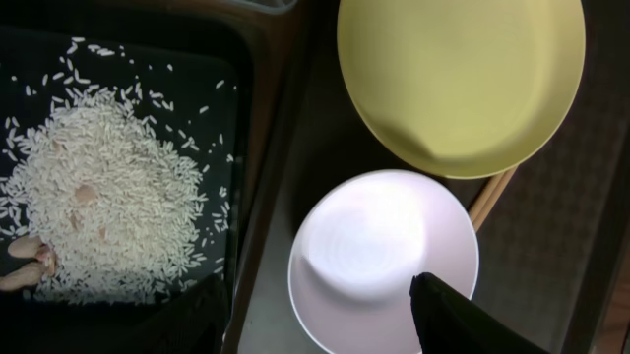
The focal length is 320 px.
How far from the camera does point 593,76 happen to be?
26.0 centimetres

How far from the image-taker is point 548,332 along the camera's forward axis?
0.273m

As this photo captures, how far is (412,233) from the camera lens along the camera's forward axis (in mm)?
238

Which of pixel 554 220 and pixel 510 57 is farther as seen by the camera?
pixel 554 220

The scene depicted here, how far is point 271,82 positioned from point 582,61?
0.225 metres

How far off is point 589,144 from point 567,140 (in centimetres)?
2.2

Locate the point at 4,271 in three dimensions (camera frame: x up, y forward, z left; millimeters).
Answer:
(-58, 195, 192)

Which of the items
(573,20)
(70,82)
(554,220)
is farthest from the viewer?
(554,220)

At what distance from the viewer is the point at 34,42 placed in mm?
188

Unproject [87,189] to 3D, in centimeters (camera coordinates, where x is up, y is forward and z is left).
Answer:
(-0.7, 19.5, 14.2)

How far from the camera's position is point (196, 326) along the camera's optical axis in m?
0.073

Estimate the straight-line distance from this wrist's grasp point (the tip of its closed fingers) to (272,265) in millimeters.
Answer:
136

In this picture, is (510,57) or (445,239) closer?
(445,239)

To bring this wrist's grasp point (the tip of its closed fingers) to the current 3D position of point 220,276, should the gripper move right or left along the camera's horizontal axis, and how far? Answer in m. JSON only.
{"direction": "left", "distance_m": 0.066}

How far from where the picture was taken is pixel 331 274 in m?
0.232

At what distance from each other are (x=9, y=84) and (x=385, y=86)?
0.767 feet

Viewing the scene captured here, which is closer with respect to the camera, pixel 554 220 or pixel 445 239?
pixel 445 239

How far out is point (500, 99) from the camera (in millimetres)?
243

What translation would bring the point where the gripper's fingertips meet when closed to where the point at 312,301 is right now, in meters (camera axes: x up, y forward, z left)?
(-0.049, 0.117, 0.002)

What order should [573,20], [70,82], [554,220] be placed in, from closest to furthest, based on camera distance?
[70,82], [573,20], [554,220]

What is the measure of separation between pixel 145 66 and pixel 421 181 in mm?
187

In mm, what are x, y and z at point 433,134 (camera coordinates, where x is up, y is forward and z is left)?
(32, 237, -86)

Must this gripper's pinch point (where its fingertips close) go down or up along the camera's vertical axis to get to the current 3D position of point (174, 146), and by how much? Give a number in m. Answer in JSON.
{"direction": "up", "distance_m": 0.054}

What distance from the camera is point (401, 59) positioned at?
0.228 metres

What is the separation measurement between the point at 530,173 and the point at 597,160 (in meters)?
0.066

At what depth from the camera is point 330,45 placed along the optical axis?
0.721 ft

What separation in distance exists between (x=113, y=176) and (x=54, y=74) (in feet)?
0.230
